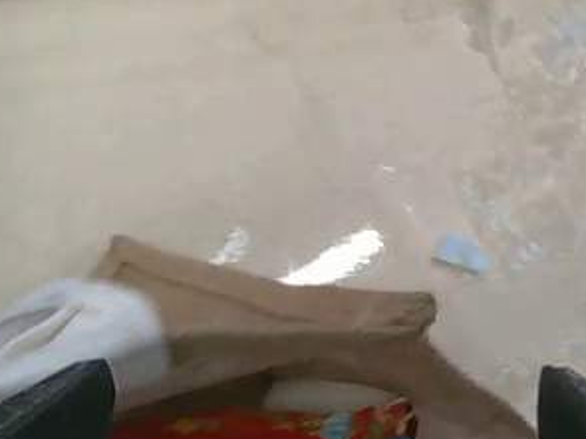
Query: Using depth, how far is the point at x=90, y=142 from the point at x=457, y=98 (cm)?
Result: 24.5 cm.
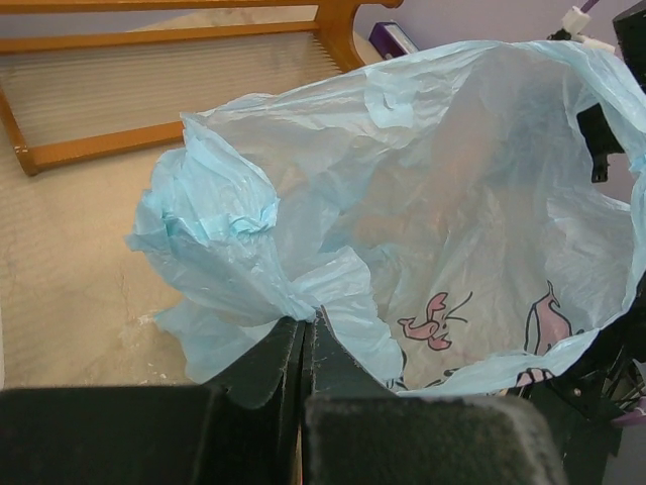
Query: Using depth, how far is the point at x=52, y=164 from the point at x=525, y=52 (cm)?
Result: 44.2 cm.
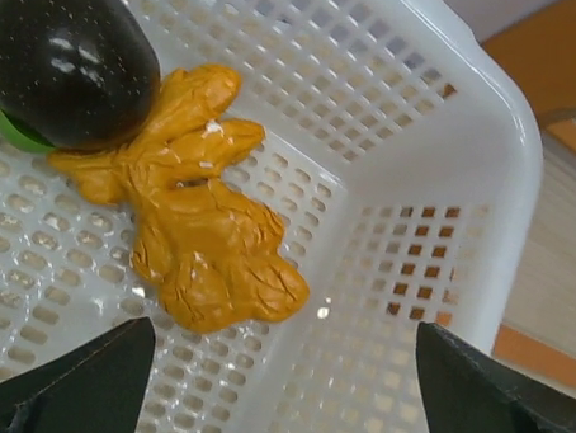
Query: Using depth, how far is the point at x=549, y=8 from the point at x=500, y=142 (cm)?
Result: 11.2 cm.
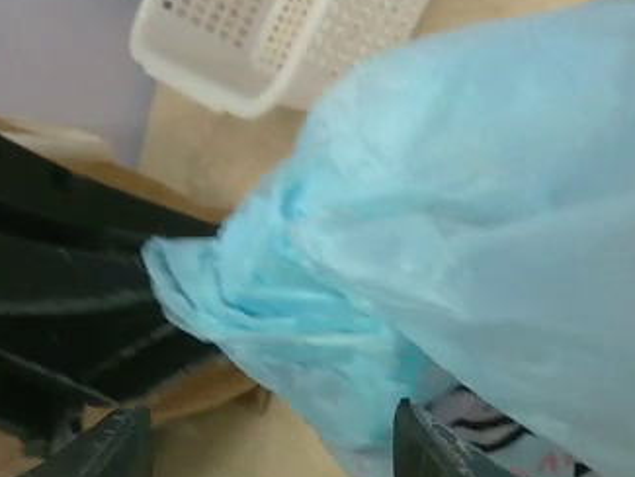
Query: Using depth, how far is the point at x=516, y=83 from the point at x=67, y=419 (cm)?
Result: 15.8 cm.
